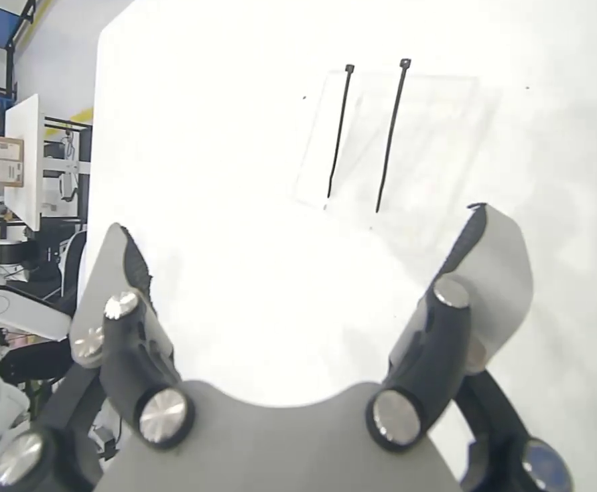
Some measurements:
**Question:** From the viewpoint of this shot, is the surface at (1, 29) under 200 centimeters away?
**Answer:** no

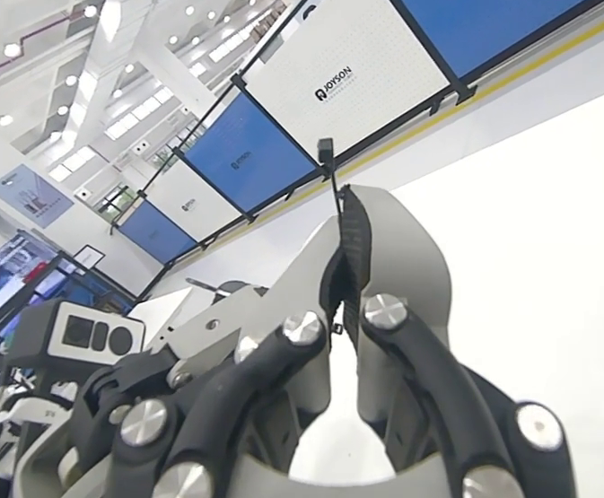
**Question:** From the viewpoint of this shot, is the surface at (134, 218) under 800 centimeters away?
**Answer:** yes

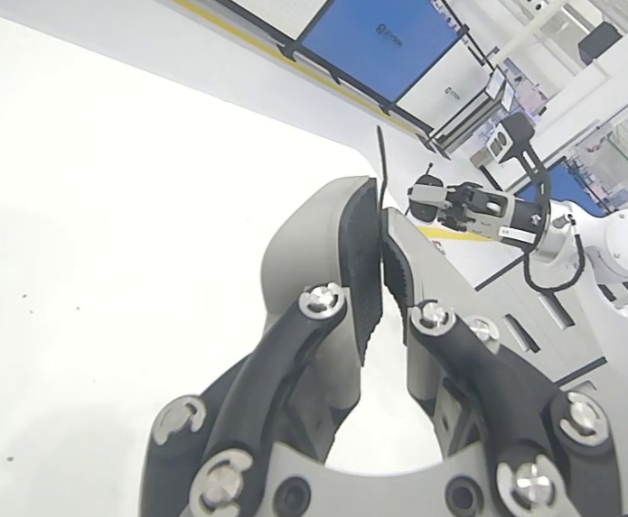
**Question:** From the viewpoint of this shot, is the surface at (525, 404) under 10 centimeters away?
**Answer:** yes

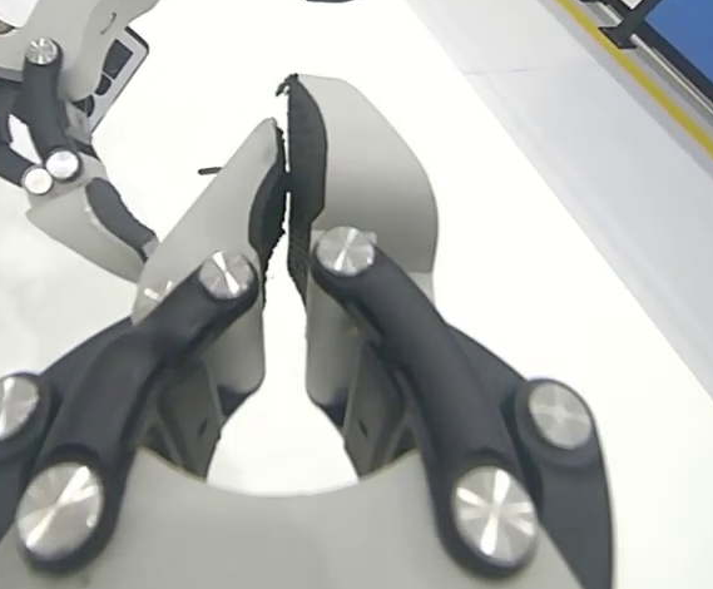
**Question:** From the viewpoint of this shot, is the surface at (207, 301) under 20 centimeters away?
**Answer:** yes

